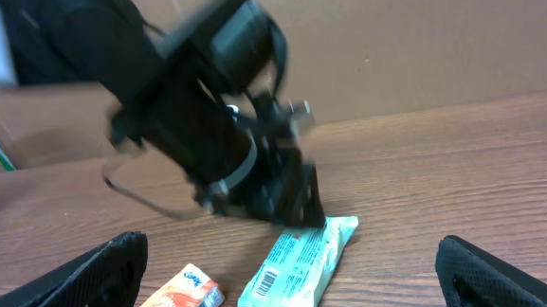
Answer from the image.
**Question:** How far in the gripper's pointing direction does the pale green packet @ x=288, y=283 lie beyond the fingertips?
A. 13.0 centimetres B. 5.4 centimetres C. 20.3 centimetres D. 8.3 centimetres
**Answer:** A

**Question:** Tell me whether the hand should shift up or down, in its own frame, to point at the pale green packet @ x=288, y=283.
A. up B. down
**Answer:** B

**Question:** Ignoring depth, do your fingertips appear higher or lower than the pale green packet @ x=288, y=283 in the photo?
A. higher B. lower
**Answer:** A

